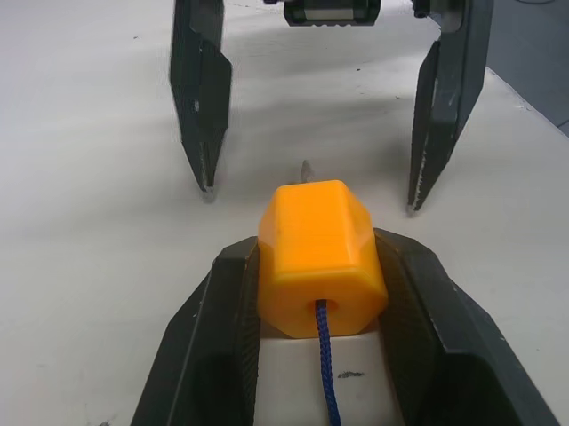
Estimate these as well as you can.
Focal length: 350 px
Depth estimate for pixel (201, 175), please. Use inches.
4.7
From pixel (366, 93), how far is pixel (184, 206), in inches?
3.8
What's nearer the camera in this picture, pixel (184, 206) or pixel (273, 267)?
pixel (273, 267)
